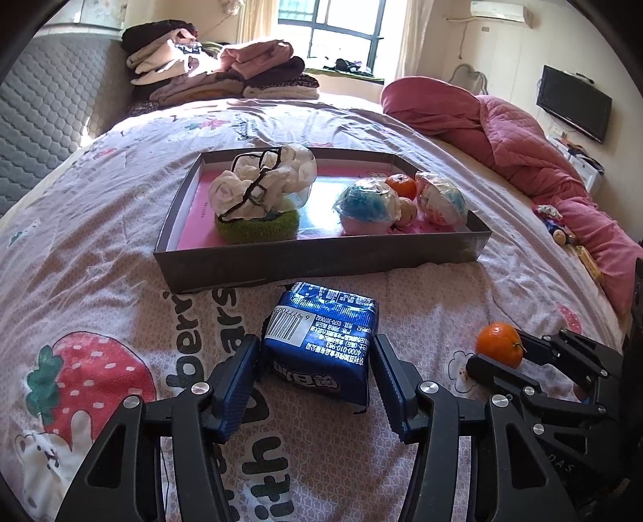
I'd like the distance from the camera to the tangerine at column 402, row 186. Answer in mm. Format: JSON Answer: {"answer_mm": 261}
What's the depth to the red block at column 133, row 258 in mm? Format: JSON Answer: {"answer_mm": null}
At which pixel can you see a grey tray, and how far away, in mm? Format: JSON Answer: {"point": [225, 263], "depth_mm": 152}
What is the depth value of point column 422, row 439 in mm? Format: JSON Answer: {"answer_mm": 62}
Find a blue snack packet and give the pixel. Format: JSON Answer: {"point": [322, 341]}
